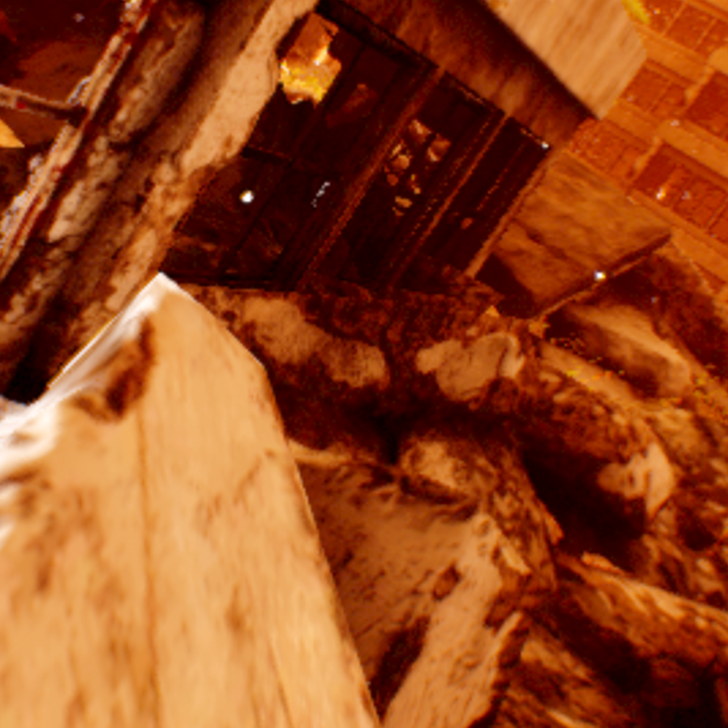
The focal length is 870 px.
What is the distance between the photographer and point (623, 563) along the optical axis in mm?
6411

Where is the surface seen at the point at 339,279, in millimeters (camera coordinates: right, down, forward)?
(-177, -585, 5714)

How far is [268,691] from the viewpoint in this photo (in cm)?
214

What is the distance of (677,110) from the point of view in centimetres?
3148

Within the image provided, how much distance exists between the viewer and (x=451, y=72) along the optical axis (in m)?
4.75

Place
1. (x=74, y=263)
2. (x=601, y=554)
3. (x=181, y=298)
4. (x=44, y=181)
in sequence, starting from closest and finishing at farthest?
(x=181, y=298) → (x=44, y=181) → (x=74, y=263) → (x=601, y=554)

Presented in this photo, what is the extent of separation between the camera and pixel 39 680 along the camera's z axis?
5.43 feet

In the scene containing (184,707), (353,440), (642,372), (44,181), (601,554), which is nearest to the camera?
(184,707)

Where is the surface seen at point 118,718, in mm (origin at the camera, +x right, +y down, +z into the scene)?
(-482, 665, 1780)

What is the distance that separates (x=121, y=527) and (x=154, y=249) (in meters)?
1.59

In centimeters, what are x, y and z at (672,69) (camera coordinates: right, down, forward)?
(1273, -1243, 3597)

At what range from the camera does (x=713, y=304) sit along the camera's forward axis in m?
13.0

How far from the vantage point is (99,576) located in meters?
1.82

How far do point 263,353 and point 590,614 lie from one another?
2.39 m

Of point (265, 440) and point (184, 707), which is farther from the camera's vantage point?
point (265, 440)

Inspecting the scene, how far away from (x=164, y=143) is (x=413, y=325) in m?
1.97

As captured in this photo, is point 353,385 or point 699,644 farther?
point 699,644

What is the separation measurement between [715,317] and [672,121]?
2099 centimetres

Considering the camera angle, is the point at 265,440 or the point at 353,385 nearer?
the point at 265,440

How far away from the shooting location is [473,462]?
5047mm

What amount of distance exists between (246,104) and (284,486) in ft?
4.78

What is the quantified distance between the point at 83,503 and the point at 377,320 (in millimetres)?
2839

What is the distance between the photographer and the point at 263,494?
2310mm
